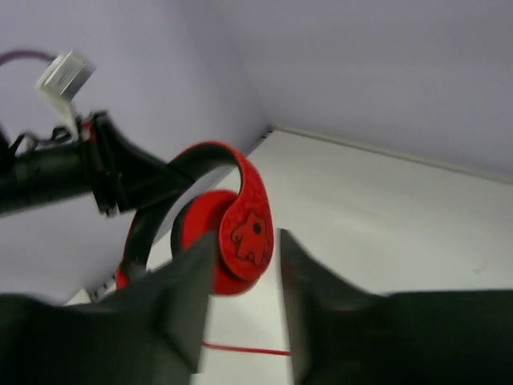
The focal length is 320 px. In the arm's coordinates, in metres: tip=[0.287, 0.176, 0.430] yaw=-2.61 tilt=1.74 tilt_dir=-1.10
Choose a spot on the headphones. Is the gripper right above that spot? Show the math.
Headphones: at (239, 216)
Spot straight below the gripper: below the picture
Gap right in the picture ≈ -0.028 m
Gap up in the picture ≈ 0.069 m
Picture right, in the arm's axes = (cos(yaw), sin(yaw)) = (cos(-2.61), sin(-2.61)) = (-0.862, -0.507)
Picture up, in the arm's axes = (-sin(yaw), cos(yaw)) = (0.507, -0.862)
Move = gap right · picture right + gap up · picture up = -0.028 · (-0.862, -0.507) + 0.069 · (0.507, -0.862) = (0.059, -0.045) m
Goal = tip + move = (0.287, 0.176) + (0.059, -0.045) = (0.346, 0.131) m
Distance to move = √(0.059² + (-0.045)²) = 0.074 m
Lined up (within 0.02 m)? 0.074 ≥ 0.02, so no
